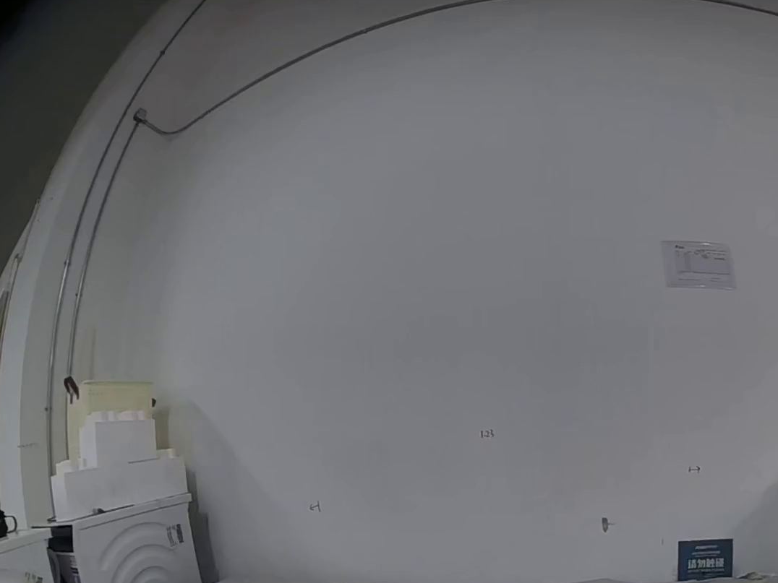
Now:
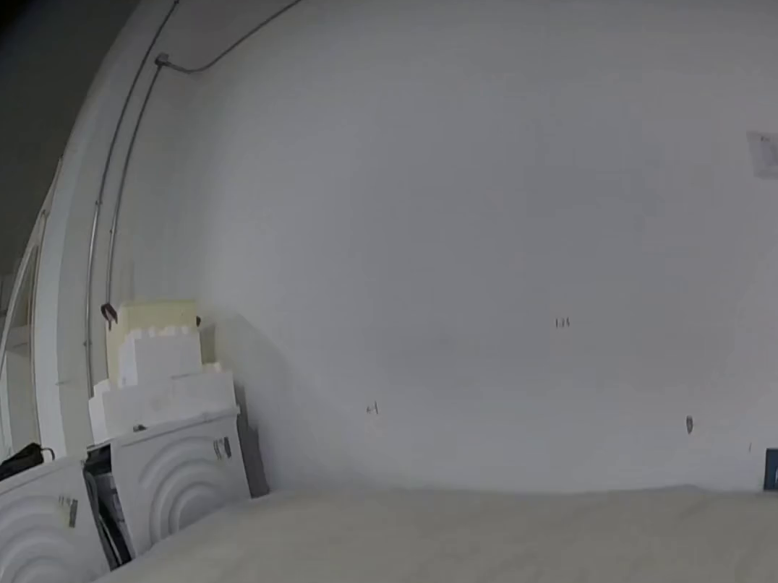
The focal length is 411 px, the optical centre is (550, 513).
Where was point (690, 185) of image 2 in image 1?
[606, 297]
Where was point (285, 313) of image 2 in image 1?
[235, 406]
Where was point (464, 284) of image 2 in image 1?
[399, 394]
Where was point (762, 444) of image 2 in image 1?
[674, 537]
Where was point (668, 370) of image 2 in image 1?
[584, 475]
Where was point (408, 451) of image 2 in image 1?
[349, 548]
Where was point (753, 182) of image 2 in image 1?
[665, 290]
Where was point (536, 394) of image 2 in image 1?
[464, 498]
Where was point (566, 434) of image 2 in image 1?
[492, 535]
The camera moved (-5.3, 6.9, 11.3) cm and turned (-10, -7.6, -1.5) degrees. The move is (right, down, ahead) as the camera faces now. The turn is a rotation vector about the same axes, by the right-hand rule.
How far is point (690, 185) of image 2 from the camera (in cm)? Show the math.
In image 1: (606, 297)
Lens distortion: too large to triangulate
Depth ≈ 83.8 cm
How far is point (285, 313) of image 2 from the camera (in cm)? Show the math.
In image 1: (235, 406)
Lens distortion: too large to triangulate
Depth ≈ 120.6 cm
